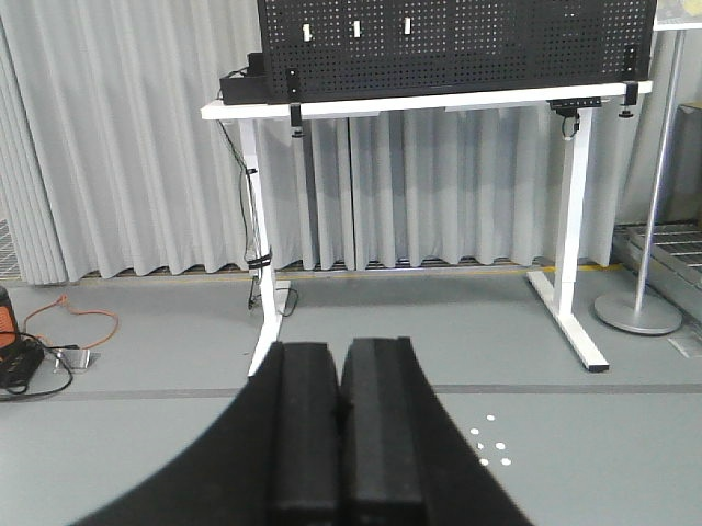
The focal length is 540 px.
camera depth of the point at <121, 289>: 2.38m
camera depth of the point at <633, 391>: 1.53m
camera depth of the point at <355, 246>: 2.32m
